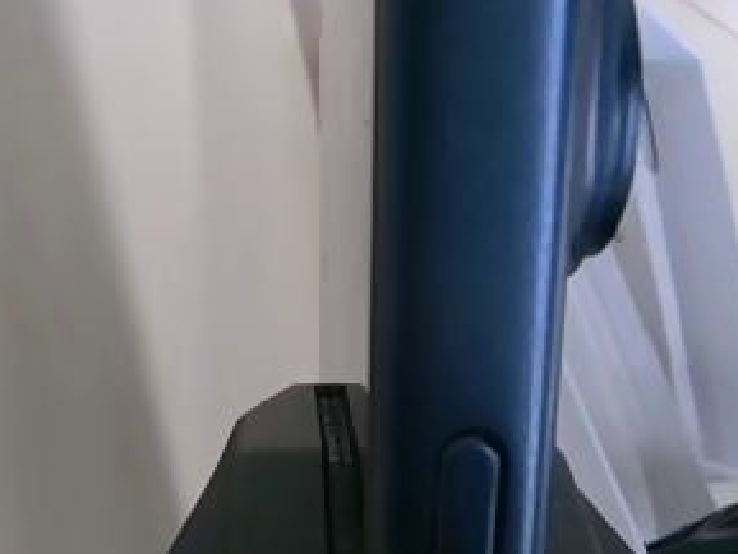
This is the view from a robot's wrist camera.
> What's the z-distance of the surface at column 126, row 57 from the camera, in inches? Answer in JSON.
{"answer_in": 7.6}
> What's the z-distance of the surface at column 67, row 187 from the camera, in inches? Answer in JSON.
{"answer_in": 6.8}
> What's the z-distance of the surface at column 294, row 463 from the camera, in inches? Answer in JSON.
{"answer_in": 3.0}
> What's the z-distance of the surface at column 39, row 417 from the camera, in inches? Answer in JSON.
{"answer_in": 6.1}
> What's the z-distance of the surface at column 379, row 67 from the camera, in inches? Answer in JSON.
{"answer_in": 2.2}
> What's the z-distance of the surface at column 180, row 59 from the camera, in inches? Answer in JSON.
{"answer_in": 8.1}
